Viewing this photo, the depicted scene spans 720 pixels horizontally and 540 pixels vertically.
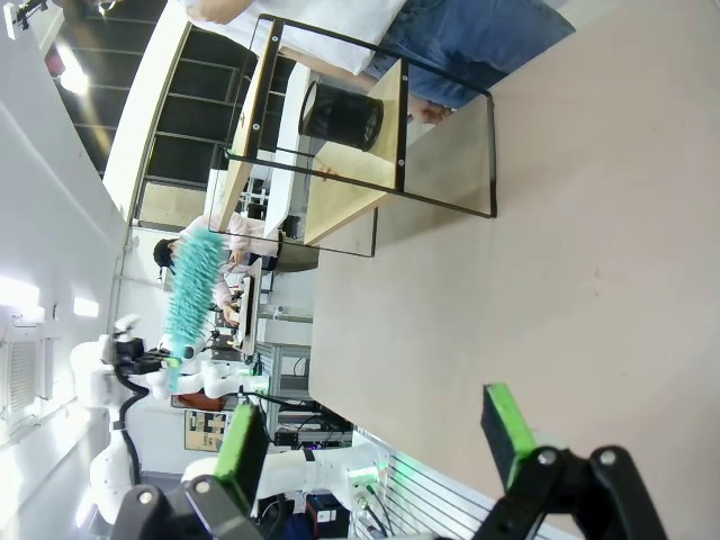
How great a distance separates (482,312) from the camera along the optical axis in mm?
543

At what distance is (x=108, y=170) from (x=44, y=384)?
3.237m

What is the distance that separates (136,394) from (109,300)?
189.66 inches

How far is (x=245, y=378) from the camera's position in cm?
240.5

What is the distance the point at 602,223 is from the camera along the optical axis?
0.373 m

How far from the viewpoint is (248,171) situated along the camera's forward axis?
459 millimetres

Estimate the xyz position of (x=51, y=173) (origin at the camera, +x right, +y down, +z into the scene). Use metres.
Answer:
(-2.456, -0.826, 2.473)

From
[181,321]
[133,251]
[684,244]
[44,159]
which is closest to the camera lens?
[684,244]

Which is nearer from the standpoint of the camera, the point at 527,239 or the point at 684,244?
the point at 684,244

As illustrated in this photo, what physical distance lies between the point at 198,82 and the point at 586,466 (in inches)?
268.17

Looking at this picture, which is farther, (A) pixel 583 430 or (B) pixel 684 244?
(A) pixel 583 430

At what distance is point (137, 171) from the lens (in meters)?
4.986

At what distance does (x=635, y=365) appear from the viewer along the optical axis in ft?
1.040

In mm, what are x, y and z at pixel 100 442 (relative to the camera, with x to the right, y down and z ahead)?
(-3532, 2236, 4389)

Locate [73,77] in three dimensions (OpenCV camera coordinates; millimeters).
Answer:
(-3967, -2776, 4089)

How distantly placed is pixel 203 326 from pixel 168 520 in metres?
0.865

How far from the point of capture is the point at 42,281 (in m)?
2.604

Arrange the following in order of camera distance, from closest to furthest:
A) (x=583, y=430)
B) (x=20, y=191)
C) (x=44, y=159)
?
1. (x=583, y=430)
2. (x=20, y=191)
3. (x=44, y=159)

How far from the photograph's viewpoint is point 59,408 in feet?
9.848

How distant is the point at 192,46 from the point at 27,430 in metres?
5.860

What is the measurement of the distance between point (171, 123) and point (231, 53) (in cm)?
154.1

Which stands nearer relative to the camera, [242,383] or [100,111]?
[242,383]

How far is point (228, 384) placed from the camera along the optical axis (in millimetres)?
2316
